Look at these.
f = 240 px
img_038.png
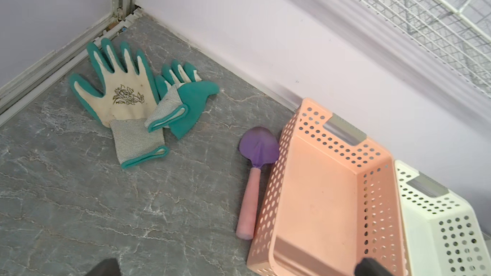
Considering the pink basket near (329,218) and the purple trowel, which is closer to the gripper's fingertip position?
purple trowel
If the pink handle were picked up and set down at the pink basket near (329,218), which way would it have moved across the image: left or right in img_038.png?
right
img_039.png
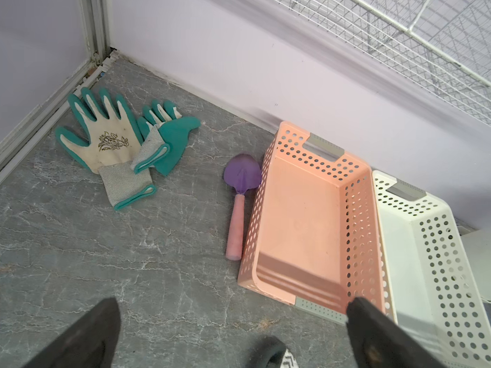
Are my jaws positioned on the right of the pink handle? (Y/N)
N
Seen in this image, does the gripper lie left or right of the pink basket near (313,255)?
left
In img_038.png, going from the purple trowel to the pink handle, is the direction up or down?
down
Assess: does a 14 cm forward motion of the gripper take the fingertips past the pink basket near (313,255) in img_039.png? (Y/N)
N
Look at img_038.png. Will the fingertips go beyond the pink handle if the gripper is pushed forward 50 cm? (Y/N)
Y
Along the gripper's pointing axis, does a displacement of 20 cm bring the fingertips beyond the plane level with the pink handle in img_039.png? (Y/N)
N
